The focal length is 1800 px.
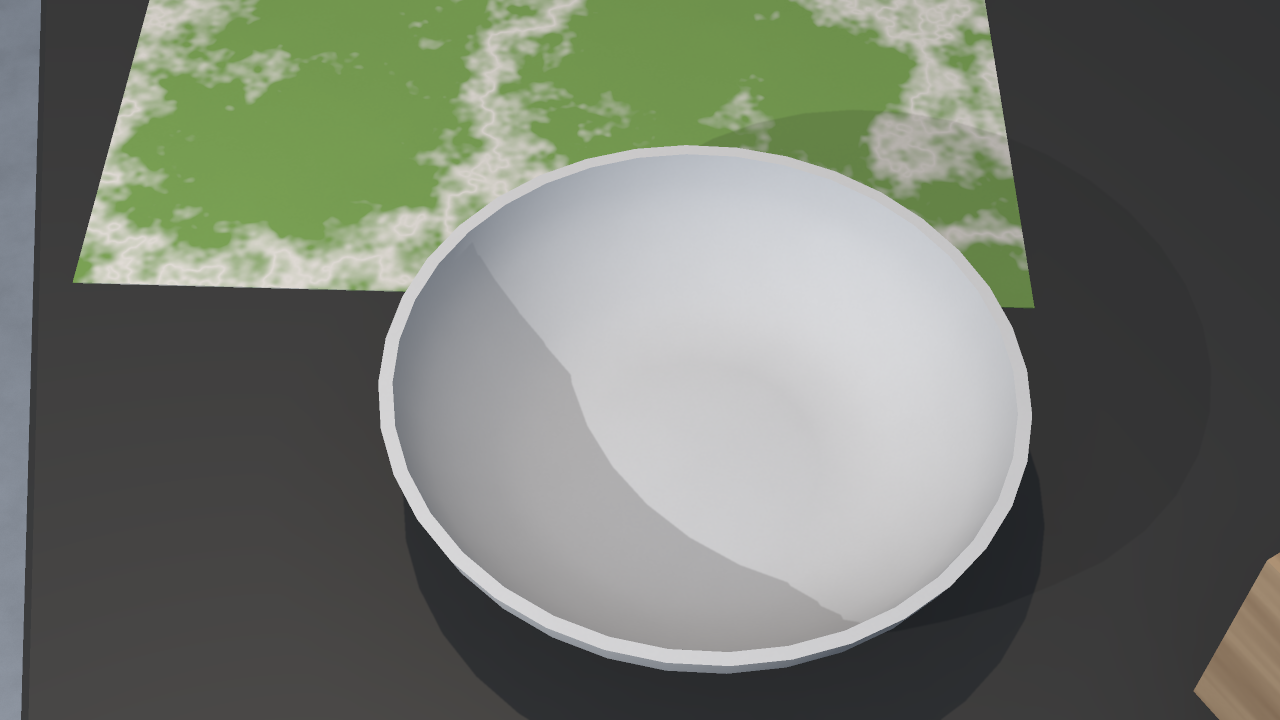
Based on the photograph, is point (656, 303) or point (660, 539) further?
point (656, 303)

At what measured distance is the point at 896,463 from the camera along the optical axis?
1.326 ft

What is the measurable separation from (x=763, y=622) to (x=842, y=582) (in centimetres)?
2.0

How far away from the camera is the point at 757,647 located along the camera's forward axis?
364 mm

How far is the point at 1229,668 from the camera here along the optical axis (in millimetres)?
364

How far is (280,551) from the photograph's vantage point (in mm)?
394

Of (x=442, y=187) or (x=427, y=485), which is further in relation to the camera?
(x=442, y=187)

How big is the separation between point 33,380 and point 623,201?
0.475 ft

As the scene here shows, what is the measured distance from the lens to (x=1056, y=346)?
43.6 cm

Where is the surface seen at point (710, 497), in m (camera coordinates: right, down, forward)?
(0.016, 0.031, 0.401)

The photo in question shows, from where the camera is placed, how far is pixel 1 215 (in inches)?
65.31

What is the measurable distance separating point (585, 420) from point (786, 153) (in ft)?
0.343

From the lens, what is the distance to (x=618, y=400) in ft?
1.369

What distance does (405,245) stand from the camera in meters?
0.450

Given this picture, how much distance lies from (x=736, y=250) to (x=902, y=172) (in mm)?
63

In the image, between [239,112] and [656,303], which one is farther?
[239,112]

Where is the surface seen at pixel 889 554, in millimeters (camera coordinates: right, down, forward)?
(53, 42, 385)

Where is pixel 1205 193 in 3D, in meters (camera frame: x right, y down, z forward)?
(0.147, -0.043, 0.470)

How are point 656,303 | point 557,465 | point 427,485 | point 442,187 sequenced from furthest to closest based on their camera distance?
point 442,187, point 656,303, point 557,465, point 427,485

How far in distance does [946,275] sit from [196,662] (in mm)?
185

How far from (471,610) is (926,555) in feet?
0.319

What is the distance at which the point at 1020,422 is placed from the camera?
0.379m

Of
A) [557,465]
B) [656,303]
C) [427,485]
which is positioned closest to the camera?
[427,485]
